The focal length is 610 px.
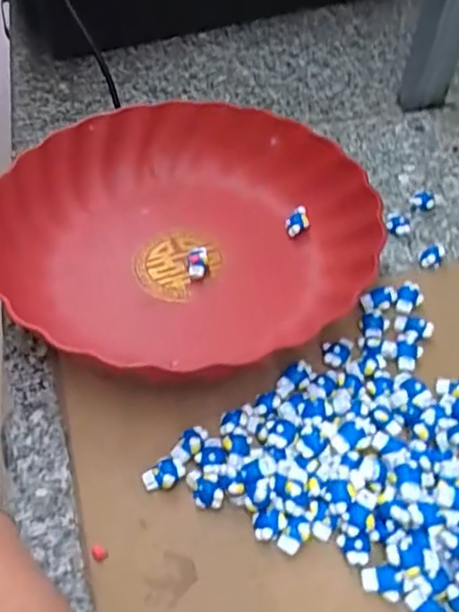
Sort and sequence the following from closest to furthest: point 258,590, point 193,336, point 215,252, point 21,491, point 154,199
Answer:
1. point 258,590
2. point 21,491
3. point 193,336
4. point 215,252
5. point 154,199

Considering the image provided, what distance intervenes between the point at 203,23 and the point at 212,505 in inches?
22.12

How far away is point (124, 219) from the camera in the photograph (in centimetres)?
45.4

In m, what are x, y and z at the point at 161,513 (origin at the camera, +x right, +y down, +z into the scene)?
(-0.035, 0.106, 0.303)

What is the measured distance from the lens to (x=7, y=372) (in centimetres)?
36.0

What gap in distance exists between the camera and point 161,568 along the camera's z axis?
0.285 metres

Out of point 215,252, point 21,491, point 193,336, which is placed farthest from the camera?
point 215,252

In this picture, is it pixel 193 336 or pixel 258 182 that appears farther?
pixel 258 182

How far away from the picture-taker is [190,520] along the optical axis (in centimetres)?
30.2

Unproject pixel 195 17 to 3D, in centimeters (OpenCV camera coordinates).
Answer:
(-3.8, -31.3, 67.5)

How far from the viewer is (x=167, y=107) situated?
1.529 feet

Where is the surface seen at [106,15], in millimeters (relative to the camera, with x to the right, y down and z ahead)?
(-129, -300, 635)

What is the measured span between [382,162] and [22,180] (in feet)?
0.917

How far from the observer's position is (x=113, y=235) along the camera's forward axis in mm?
446

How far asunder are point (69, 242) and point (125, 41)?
1.158ft

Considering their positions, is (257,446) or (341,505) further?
(257,446)

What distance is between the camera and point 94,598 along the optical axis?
0.911ft

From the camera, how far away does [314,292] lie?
398 millimetres

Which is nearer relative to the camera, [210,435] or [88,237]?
[210,435]

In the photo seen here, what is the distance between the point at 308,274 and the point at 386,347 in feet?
0.260

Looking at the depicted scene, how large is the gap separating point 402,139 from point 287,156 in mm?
122

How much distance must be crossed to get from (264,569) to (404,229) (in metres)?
0.259

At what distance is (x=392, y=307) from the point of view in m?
0.390
